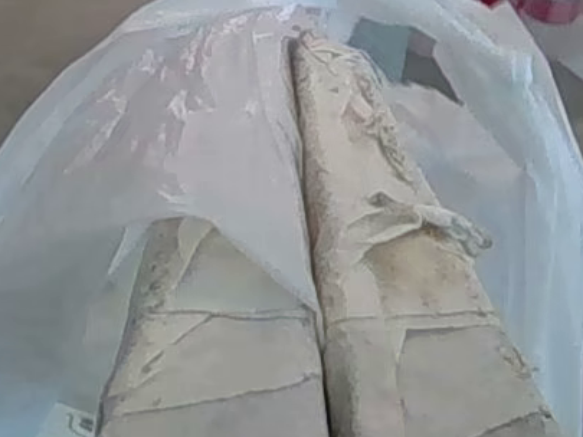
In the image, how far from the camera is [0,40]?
1046mm

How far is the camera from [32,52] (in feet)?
3.41

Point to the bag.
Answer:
(202, 171)

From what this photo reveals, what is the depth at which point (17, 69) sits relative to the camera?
1.02 meters

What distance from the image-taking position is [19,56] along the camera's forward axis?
103.0 cm
